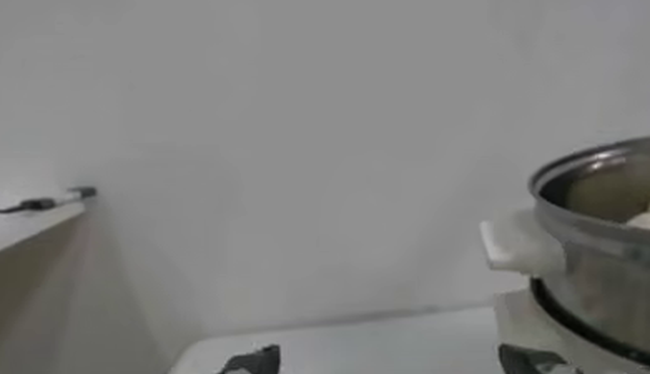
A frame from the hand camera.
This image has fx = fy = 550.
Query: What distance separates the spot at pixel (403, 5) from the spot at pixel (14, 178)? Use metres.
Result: About 0.531 meters.
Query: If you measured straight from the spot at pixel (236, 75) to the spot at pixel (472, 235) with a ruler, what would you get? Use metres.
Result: Around 0.344 meters.
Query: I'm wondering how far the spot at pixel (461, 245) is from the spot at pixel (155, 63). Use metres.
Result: That's roughly 0.429 meters.
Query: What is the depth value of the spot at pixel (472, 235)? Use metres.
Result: About 0.667 meters from the camera.
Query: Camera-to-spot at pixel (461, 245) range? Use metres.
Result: 0.671 meters.
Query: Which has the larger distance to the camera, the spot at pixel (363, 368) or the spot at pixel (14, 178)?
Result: The more distant is the spot at pixel (14, 178).
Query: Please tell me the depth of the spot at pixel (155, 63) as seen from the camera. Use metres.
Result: 0.671 meters or so.
